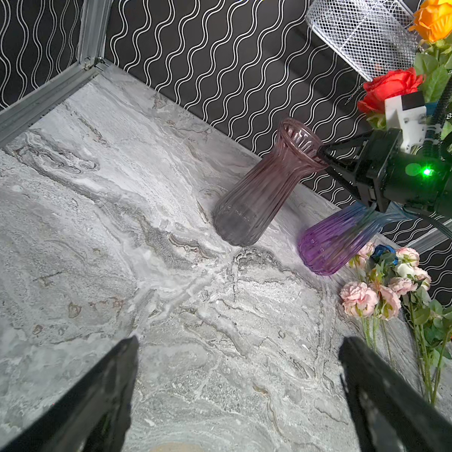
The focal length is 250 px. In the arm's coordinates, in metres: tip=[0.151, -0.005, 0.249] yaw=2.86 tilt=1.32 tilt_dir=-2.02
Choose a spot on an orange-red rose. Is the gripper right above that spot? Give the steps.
Orange-red rose: pixel (399, 82)
Where the gripper would land: (102, 438)
Offset right in the image ≈ 0.192 m
Offset up in the image ≈ 0.337 m
Image right, in the arm's axes = (cos(yaw), sin(yaw)) = (cos(2.86), sin(2.86)) = (-0.961, 0.278)
Image up, in the arm's axes = (-sin(yaw), cos(yaw)) = (-0.278, -0.961)
Move = offset right * image right + offset up * image up = 0.192 * (-0.961, 0.278) + 0.337 * (-0.278, -0.961) = (-0.278, -0.270) m
Target = tip + move = (0.151, -0.005) + (-0.278, -0.270) = (-0.127, -0.275) m
Length of the move = sqrt((-0.278)^2 + (-0.270)^2) = 0.388 m
Lined up (within 0.02 m)? 0.388 >= 0.02, so no
